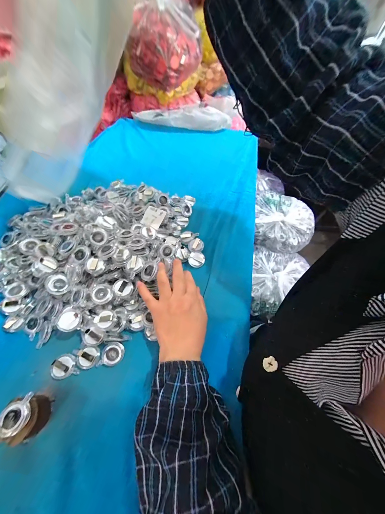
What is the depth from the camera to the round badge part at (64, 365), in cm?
26.5
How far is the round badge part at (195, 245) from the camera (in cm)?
36.6
